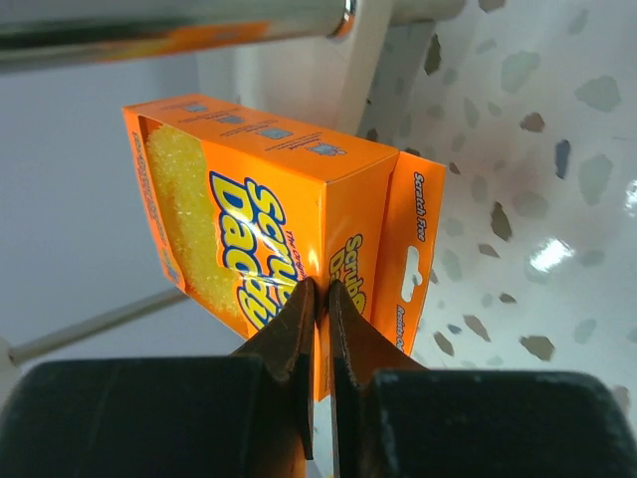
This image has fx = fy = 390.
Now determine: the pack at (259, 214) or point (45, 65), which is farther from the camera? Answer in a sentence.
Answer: Of the pair the pack at (259, 214) and point (45, 65), the one farther out is the pack at (259, 214).
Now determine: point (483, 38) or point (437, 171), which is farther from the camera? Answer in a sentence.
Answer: Of the pair point (483, 38) and point (437, 171), the one farther out is point (483, 38).
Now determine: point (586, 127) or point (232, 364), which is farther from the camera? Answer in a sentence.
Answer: Of the pair point (586, 127) and point (232, 364), the one farther out is point (586, 127).
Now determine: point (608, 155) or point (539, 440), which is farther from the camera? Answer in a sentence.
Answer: Of the pair point (608, 155) and point (539, 440), the one farther out is point (608, 155).
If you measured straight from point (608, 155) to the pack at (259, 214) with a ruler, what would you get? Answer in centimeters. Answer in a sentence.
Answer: Taking depth into account, point (608, 155) and the pack at (259, 214) are 13.4 cm apart.
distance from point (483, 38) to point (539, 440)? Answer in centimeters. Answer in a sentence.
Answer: Taking depth into account, point (483, 38) and point (539, 440) are 18.9 cm apart.
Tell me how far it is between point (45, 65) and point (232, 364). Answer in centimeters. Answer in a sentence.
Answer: The estimated distance from point (232, 364) to point (45, 65) is 12.0 cm.
